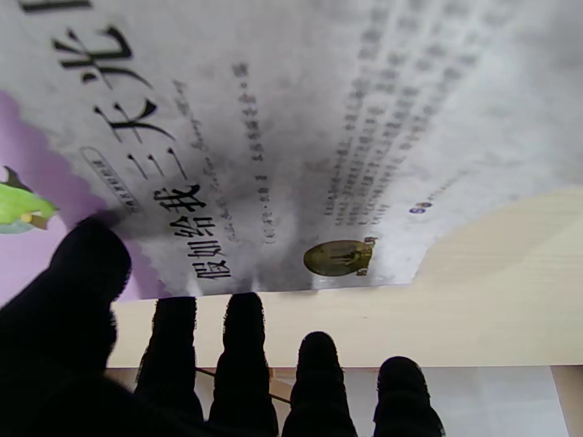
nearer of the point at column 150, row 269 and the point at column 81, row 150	point at column 81, row 150
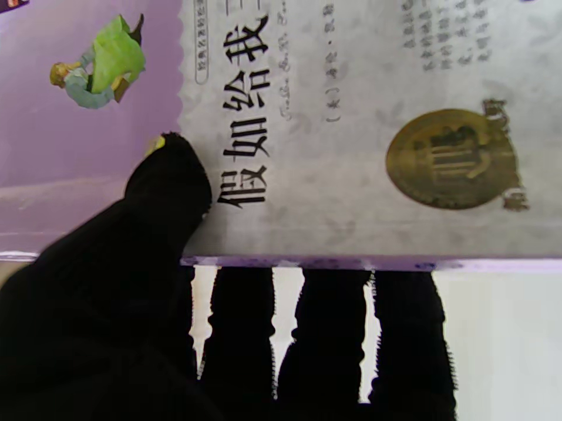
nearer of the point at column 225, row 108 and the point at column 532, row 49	point at column 532, row 49
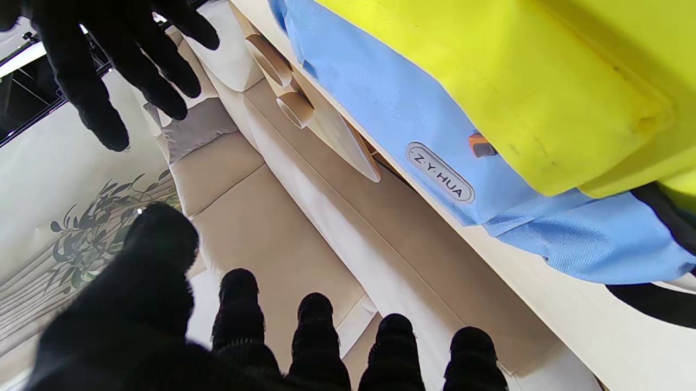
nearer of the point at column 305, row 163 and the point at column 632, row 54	point at column 632, row 54
